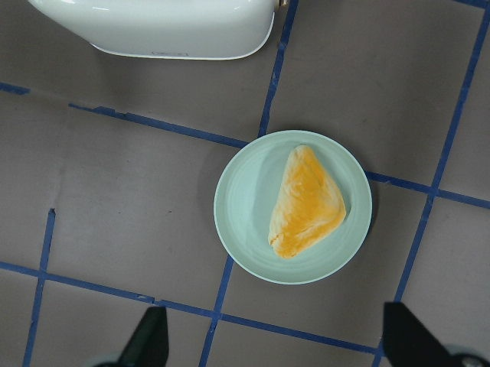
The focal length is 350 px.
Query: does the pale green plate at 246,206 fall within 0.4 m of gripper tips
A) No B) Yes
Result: B) Yes
